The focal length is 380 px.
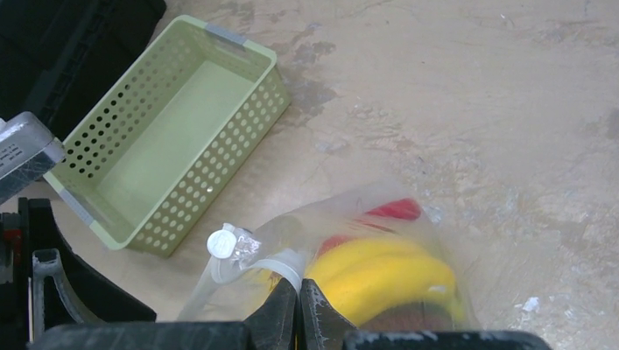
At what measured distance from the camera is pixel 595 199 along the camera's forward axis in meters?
0.37

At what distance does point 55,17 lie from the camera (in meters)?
0.52

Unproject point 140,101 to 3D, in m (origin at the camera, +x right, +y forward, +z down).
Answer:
(-0.251, 0.564, -0.108)

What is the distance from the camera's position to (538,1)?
48.4cm

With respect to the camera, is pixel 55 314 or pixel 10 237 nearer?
pixel 55 314

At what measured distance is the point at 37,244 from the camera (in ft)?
0.74

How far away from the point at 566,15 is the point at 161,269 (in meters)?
0.59

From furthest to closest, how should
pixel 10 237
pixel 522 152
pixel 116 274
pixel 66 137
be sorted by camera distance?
pixel 66 137
pixel 116 274
pixel 522 152
pixel 10 237

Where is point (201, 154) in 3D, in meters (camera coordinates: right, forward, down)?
(-0.122, 0.430, -0.023)

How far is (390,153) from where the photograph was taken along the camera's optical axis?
453 mm

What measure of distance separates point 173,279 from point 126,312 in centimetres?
19.8

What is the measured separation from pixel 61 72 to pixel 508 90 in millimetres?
577

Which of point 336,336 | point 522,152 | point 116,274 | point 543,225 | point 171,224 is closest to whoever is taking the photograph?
point 336,336

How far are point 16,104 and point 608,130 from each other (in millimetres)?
686

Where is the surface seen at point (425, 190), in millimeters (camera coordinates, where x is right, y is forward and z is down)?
(127, 420, 17)

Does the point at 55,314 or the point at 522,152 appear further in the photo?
the point at 522,152

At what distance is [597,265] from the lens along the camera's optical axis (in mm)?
342

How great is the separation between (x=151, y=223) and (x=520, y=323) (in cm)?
38.7

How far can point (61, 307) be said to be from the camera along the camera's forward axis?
0.17 metres

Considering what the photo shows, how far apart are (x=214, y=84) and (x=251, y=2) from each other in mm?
173

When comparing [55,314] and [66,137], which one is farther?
[66,137]

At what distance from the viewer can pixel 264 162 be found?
1.638ft

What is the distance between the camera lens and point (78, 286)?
24.8 cm
